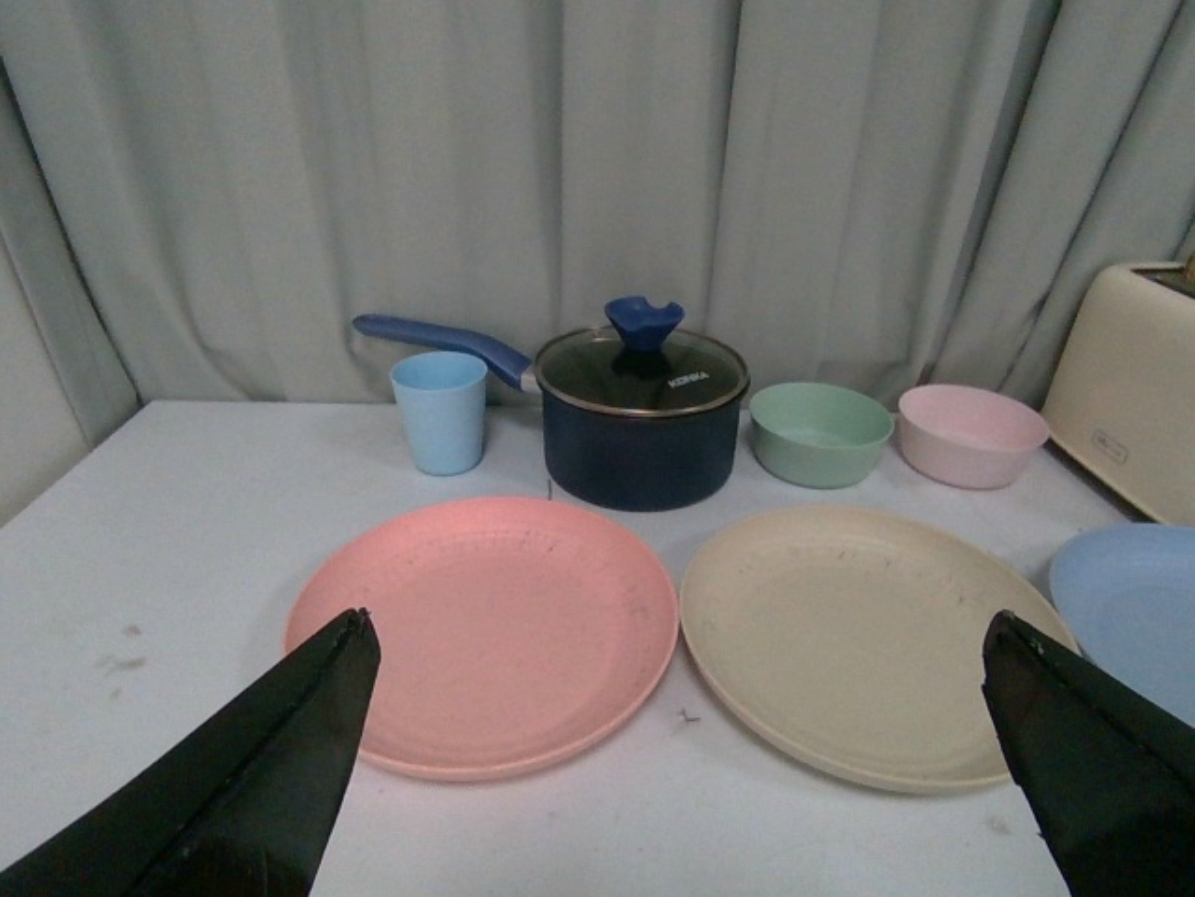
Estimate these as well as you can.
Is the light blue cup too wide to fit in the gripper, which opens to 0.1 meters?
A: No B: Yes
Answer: A
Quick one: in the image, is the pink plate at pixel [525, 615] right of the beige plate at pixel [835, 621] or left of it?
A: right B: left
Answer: B
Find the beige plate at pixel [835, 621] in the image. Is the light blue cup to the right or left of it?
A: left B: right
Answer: A
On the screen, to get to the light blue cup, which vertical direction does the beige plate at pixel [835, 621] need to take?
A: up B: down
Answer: A
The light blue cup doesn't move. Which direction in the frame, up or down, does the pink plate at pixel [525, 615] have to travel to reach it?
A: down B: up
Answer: B
